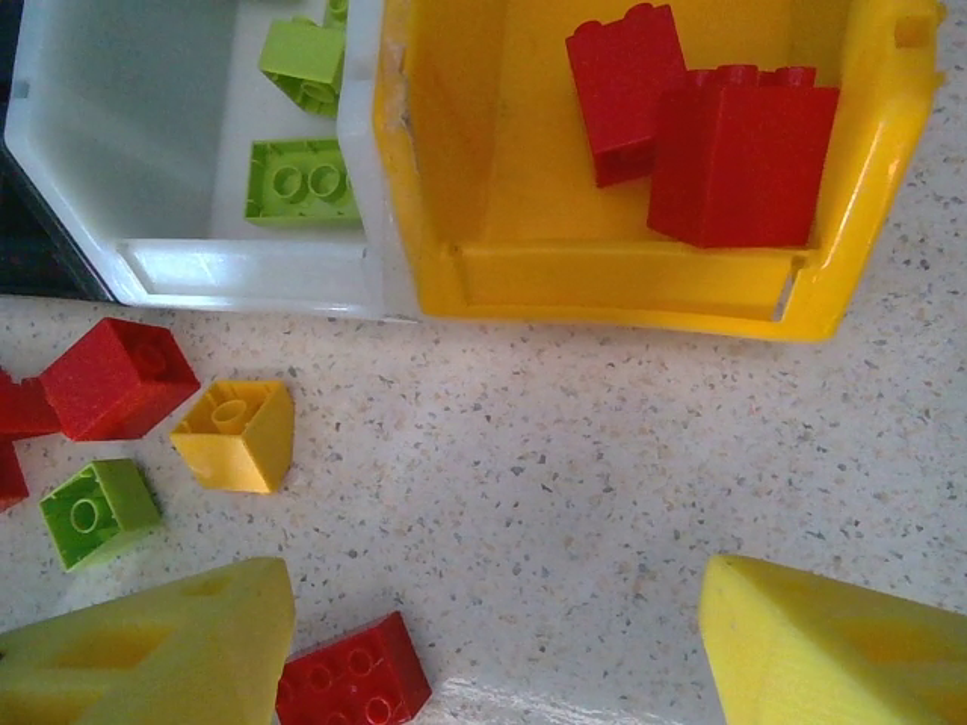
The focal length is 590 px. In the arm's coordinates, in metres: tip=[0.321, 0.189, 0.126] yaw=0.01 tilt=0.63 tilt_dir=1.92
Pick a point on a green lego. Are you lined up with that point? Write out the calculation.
Green lego: at (101, 509)
Spot straight below the gripper: (573, 511)
Error right in the picture ≈ -0.179 m
Error up in the picture ≈ 0.000 m
Picture right, in the arm's axes = (cos(yaw), sin(yaw)) = (cos(0.01), sin(0.01)) = (1.000, 0.010)
Picture up, in the arm's axes = (-sin(yaw), cos(yaw)) = (-0.010, 1.000)
Move = error right × picture right + error up × picture up = -0.179 × (1.000, 0.010) + 0.000 × (-0.010, 1.000) = (-0.179, -0.002) m
Goal = tip + move = (0.321, 0.189) + (-0.179, -0.002) = (0.142, 0.187) m
Length of the move = √((-0.179)² + (-0.002)²) = 0.179 m
Lined up (within 0.02 m)? 0.179 ≥ 0.02, so no
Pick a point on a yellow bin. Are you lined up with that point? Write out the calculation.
Yellow bin: at (508, 172)
Spot straight below the gripper: (573, 511)
Error right in the picture ≈ -0.018 m
Error up in the picture ≈ 0.120 m
Picture right, in the arm's axes = (cos(yaw), sin(yaw)) = (cos(0.01), sin(0.01)) = (1.000, 0.010)
Picture up, in the arm's axes = (-sin(yaw), cos(yaw)) = (-0.010, 1.000)
Move = error right × picture right + error up × picture up = -0.018 × (1.000, 0.010) + 0.120 × (-0.010, 1.000) = (-0.019, 0.120) m
Goal = tip + move = (0.321, 0.189) + (-0.019, 0.120) = (0.302, 0.309) m
Length of the move = √((-0.019)² + 0.120²) = 0.121 m
Lined up (within 0.02 m)? 0.121 ≥ 0.02, so no
